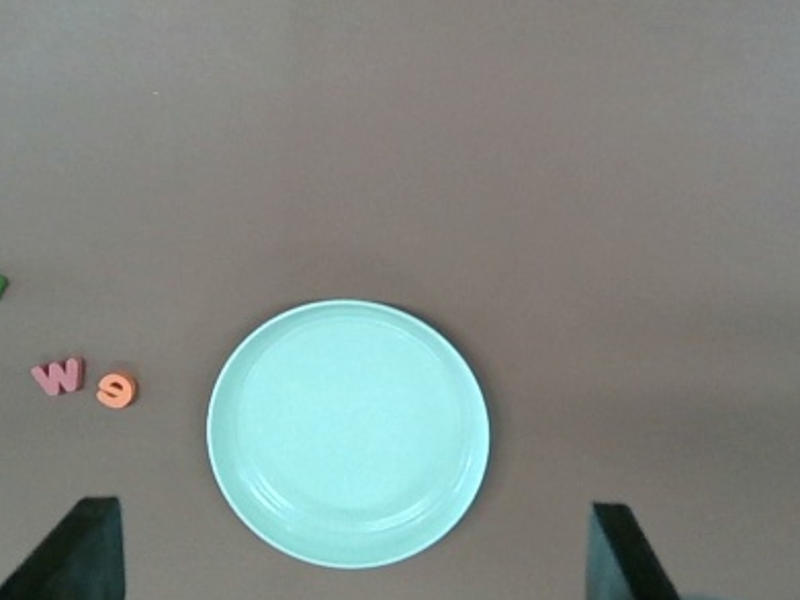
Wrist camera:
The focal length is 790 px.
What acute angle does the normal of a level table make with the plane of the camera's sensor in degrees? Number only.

77

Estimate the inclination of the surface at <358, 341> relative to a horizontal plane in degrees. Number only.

5

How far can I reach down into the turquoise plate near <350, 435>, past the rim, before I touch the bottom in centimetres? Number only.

1.7

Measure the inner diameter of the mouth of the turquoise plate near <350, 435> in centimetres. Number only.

18.6

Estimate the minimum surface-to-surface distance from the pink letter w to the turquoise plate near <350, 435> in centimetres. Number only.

10.0

